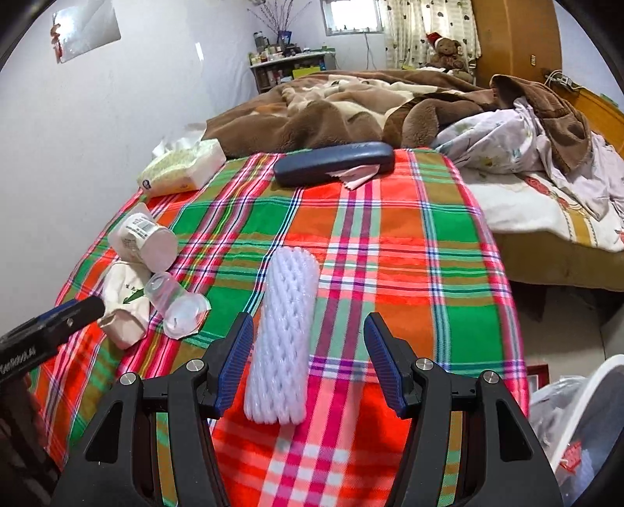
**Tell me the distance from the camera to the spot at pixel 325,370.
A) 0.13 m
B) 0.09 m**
A)

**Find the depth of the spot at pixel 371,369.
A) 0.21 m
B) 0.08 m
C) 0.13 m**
C)

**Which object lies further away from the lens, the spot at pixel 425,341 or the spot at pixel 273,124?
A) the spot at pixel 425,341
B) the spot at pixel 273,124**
B)

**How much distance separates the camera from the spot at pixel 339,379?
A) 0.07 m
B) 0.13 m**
B)

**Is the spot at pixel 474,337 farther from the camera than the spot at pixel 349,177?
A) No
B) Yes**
A)

